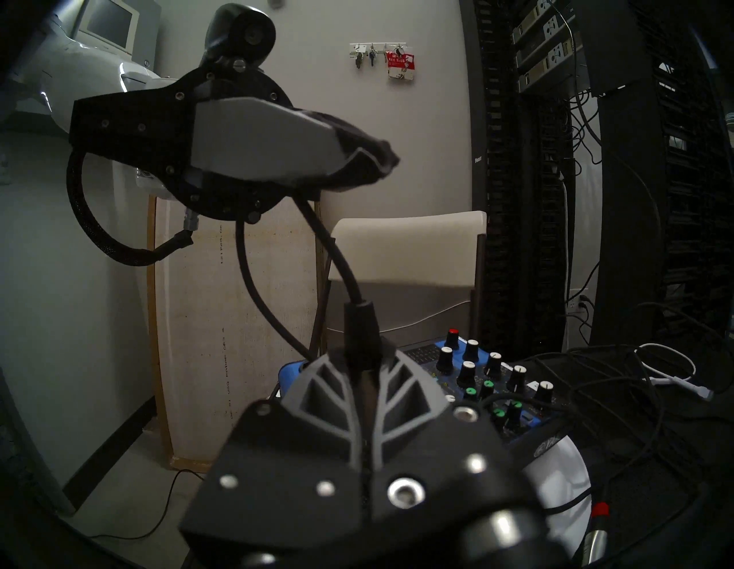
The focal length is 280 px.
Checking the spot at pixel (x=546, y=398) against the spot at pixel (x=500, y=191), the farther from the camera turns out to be the spot at pixel (x=500, y=191).
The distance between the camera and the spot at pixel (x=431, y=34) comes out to 94.3 cm.
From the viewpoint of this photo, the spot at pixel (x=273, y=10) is 91.6 cm away.
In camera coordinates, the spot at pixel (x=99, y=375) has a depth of 85.5 cm.
